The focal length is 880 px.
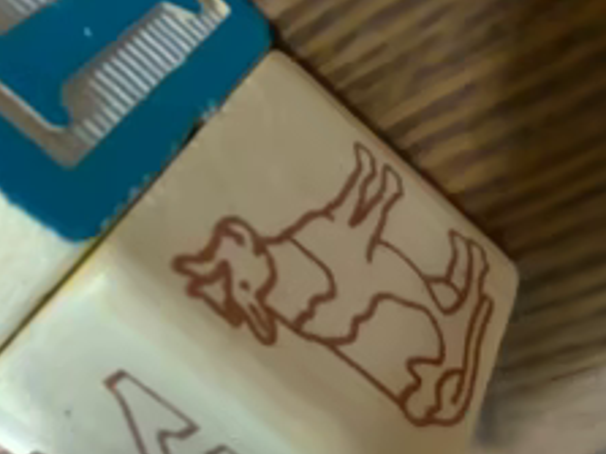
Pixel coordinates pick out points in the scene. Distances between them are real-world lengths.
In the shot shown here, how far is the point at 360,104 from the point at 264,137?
1.3cm

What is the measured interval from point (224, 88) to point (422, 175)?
22mm

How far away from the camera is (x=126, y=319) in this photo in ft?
0.193

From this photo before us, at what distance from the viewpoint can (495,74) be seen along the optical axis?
72mm

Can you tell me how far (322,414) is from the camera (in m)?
0.062

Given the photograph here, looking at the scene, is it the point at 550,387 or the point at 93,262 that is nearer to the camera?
the point at 93,262

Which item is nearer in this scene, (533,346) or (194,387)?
(194,387)

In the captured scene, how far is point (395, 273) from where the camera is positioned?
7.1 centimetres

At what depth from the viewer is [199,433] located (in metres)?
0.064

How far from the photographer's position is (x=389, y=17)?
0.240ft

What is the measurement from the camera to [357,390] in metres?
0.064

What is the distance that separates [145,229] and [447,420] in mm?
27

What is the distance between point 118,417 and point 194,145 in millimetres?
20

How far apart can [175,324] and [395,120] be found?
3.1 cm

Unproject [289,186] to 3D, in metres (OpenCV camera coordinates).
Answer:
(-0.001, -0.003, 0.069)

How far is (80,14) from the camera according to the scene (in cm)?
6.4

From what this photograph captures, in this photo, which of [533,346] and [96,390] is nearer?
[96,390]

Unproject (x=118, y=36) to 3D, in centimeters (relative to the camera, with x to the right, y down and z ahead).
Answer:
(-1.3, -1.4, 6.6)

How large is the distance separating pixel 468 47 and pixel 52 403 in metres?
0.042

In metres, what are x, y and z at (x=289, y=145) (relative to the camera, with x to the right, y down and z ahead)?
(-0.001, -0.006, 0.071)

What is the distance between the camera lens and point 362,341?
6.6 cm
